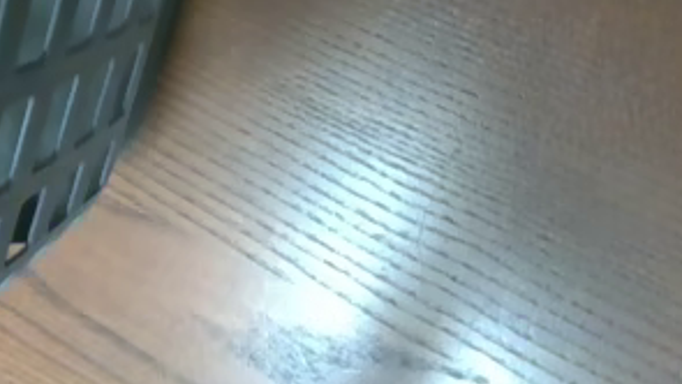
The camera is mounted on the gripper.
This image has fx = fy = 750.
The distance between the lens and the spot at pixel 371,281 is 302 millimeters.
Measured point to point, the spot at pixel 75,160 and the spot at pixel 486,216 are 147 millimeters apart.
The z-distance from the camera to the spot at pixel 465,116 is 271 millimeters.
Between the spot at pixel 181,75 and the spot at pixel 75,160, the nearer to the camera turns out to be the spot at pixel 75,160.
